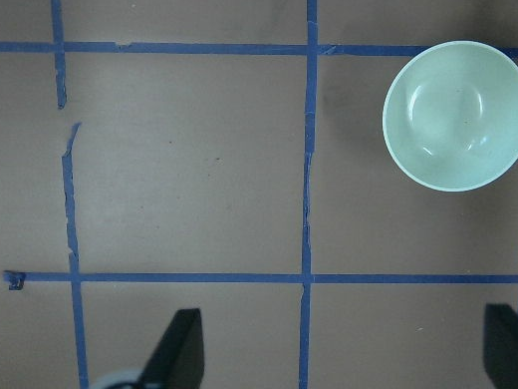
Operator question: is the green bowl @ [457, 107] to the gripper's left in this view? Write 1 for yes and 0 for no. 0
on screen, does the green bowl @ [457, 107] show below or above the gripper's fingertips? Above.
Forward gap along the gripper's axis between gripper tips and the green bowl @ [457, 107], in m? 0.31m.
